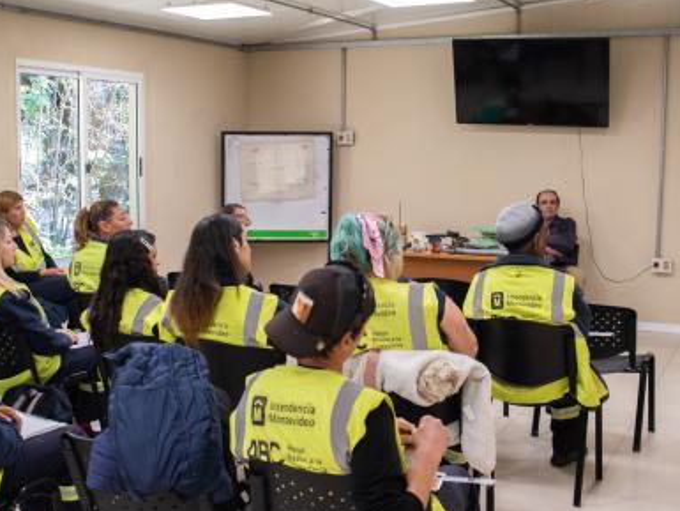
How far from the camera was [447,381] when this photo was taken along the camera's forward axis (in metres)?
2.93

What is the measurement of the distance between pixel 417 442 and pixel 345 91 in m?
7.82

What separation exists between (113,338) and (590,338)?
2346mm

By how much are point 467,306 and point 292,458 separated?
2026 millimetres

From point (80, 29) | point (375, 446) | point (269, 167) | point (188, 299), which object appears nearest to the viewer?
point (375, 446)

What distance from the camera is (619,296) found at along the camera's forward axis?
28.7 ft

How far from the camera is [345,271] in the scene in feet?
7.62

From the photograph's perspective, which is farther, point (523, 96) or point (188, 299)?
point (523, 96)

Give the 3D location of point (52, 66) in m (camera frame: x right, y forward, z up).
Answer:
(-2.30, 7.85, 1.51)

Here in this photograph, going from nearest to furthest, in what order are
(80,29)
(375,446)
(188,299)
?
(375,446) → (188,299) → (80,29)

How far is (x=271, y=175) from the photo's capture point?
32.5 feet

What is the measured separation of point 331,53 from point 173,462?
7832mm

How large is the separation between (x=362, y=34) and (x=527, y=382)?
246 inches

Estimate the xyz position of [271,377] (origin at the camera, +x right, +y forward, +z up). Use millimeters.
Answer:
(-163, 2322, -287)

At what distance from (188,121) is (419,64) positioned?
227cm

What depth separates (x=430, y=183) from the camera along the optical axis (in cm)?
953

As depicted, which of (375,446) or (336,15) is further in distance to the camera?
(336,15)

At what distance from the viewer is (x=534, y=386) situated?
4108 mm

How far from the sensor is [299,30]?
989 centimetres

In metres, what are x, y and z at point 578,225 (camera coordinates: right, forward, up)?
(2.09, 8.86, 0.26)

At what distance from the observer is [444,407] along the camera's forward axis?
3360mm

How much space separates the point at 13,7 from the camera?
24.3 ft
